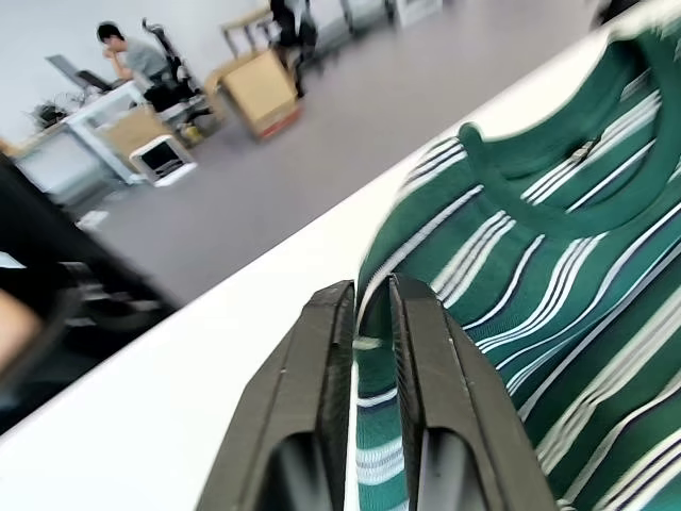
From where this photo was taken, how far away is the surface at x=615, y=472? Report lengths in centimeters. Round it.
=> Its depth is about 16 centimeters.
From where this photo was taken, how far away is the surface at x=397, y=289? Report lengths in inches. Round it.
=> The camera is 3 inches from the surface at x=397, y=289.
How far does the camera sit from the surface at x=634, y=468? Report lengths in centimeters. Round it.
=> Looks like 16 centimeters.
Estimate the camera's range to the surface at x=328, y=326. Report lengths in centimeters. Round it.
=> Maybe 7 centimeters.
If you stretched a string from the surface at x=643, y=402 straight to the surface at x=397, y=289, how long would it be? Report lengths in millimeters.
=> roughly 186 millimeters
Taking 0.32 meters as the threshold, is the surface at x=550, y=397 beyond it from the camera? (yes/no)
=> no
